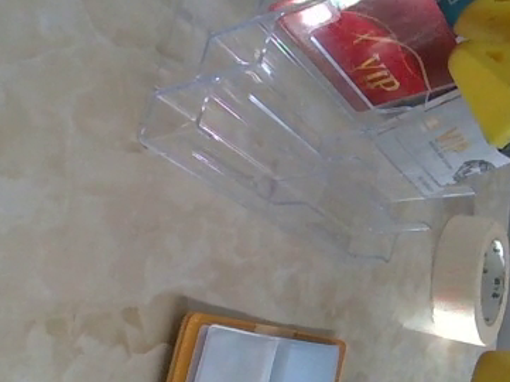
Viewing this image upside down (turned, not mirrored), which side of the red credit card at pixel (377, 36) is the white tape roll at pixel (469, 290) on, right or left?
A. left
B. right
A
Is the gripper's right side, from the camera's view, the side facing the red credit card at pixel (377, 36)?
A. yes
B. no
A
If a waterline drawn on the image rose steadily from its bottom edge, which of the white tape roll at pixel (469, 290) or the red credit card at pixel (377, 36) would it reach first?
A. the red credit card
B. the white tape roll
B
As the wrist camera sees it, which direction, right or left, brings the gripper toward contact with the white tape roll at pixel (469, 290)?
A. right
B. left
A
